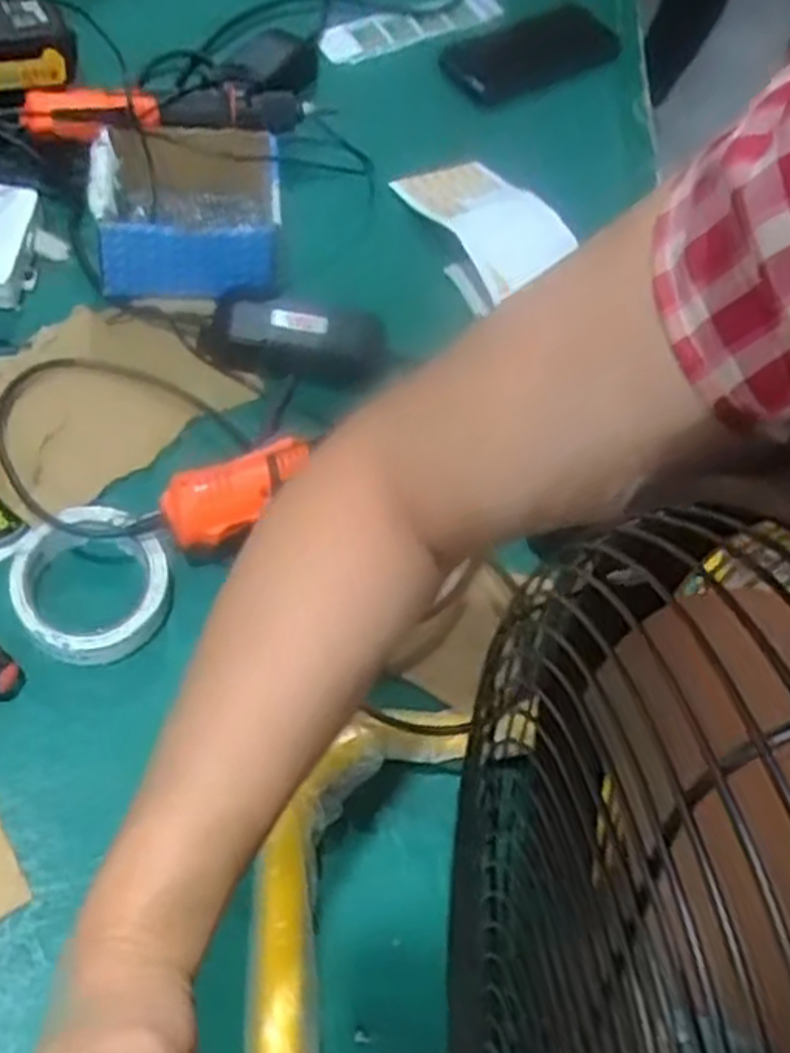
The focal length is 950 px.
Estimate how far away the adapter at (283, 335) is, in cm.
68.6
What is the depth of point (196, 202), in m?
0.675
